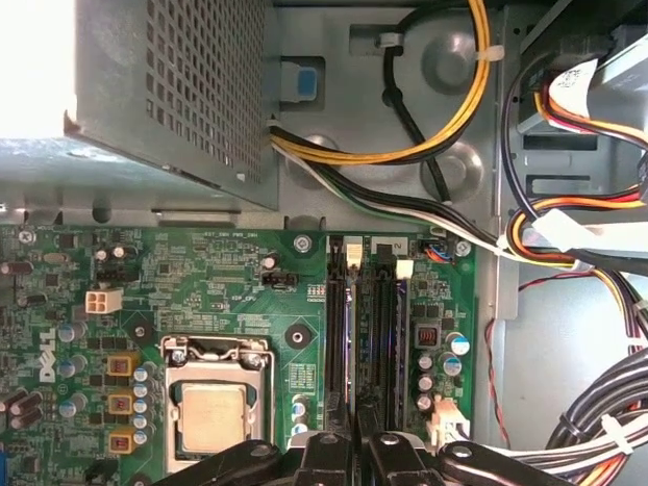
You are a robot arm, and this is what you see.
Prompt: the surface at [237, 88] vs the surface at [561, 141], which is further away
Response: surface at [561, 141]

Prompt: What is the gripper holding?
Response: The gripper's black fingers are over the memory slots, but it's not clear whether they are holding or touching anything.

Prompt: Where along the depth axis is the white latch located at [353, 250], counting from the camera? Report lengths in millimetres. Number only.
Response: 171

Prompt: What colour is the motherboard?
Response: The motherboard is green.

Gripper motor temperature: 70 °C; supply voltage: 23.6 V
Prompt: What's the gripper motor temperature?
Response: 70 °C

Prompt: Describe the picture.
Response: A black gripper reaches over the inside of an open Dell desktop computer, showing a green motherboard with a processor and memory slots, a metal power supply and bundles of coloured cables.

